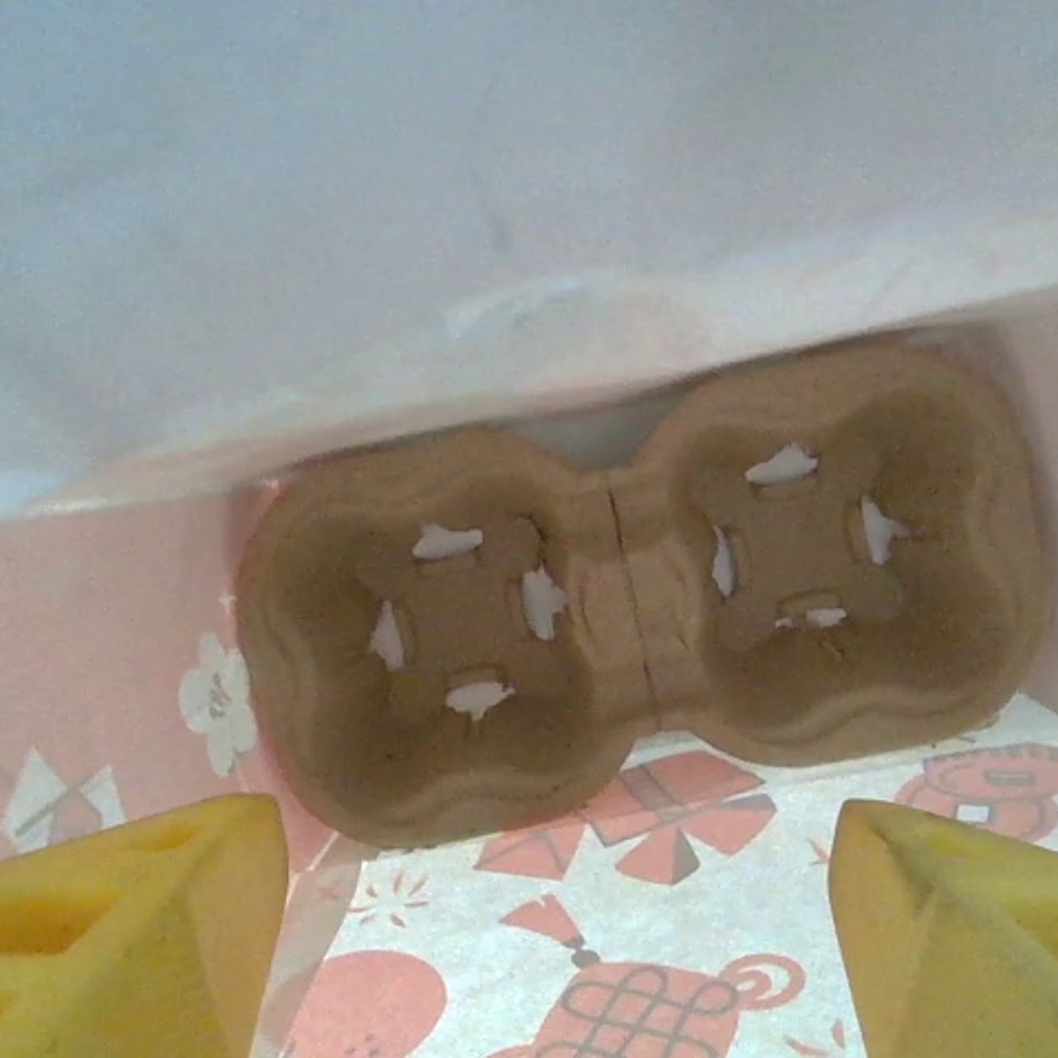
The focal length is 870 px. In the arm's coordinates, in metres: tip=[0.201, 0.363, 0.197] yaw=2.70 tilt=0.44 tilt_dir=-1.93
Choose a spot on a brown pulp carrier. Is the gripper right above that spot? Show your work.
Brown pulp carrier: at (642, 585)
Where the gripper would land: (578, 639)
Error right in the image ≈ 0.017 m
Error up in the image ≈ 0.016 m
Image right, in the arm's axes = (cos(yaw), sin(yaw)) = (cos(2.70), sin(2.70)) = (-0.904, 0.427)
Image up, in the arm's axes = (-sin(yaw), cos(yaw)) = (-0.427, -0.904)
Move = error right × image right + error up × image up = 0.017 × (-0.904, 0.427) + 0.016 × (-0.427, -0.904) = (-0.022, -0.007) m
New position = tip + move = (0.201, 0.363) + (-0.022, -0.007) = (0.179, 0.356) m
Length of the move = √((-0.022)² + (-0.007)²) = 0.023 m
Lined up (within 0.02 m)? 0.023 ≥ 0.02, so no
